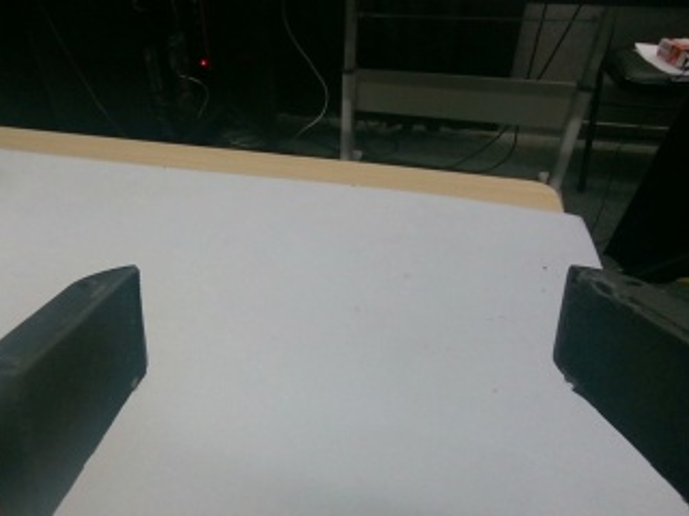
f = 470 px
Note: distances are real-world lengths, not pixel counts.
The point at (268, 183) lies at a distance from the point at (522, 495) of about 32.6 centimeters.
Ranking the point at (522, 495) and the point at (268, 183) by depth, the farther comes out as the point at (268, 183).
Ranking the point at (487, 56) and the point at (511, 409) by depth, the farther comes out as the point at (487, 56).
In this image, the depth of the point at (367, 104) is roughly 168.3 centimeters.
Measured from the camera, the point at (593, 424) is 25.2 centimeters away.
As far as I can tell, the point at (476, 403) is 25.9 centimeters from the camera.
